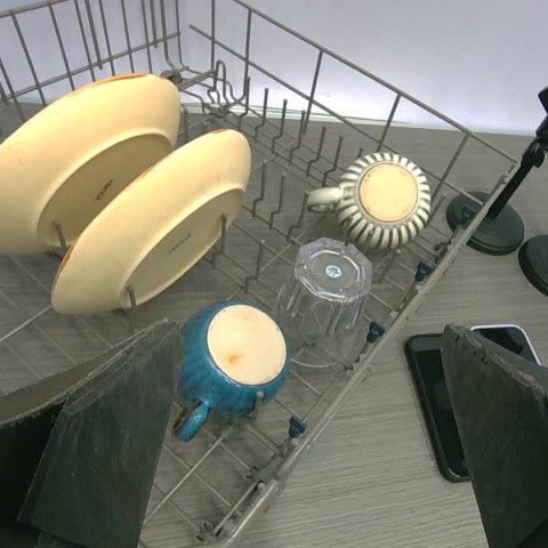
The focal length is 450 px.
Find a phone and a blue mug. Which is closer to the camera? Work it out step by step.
Phone: at (424, 348), depth ≈ 47.5 cm
Blue mug: at (235, 345), depth ≈ 31.2 cm
Depths: 31.2 < 47.5
Answer: blue mug
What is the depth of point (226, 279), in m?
0.48
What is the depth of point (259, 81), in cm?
67.0
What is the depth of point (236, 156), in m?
0.33
